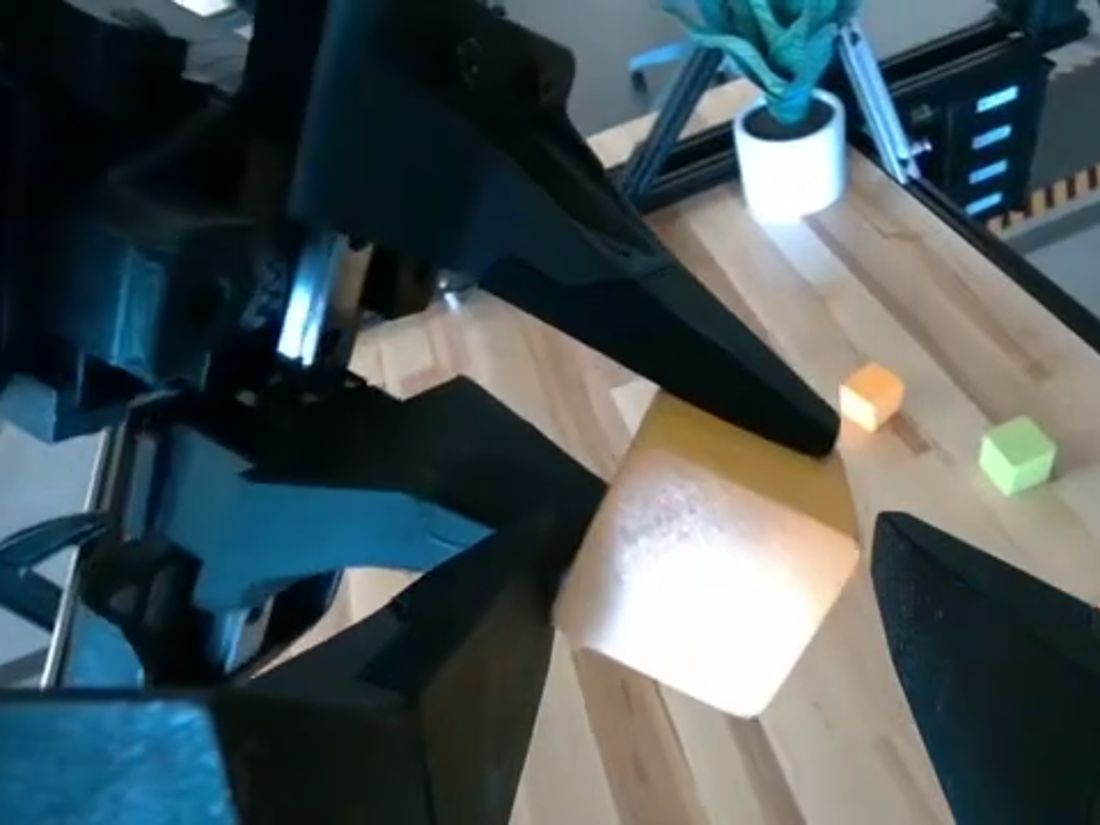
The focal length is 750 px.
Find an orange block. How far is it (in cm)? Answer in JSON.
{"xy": [874, 388], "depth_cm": 49.7}
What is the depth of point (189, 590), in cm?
12.8
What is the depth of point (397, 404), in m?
0.136
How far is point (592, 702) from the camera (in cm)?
43.0
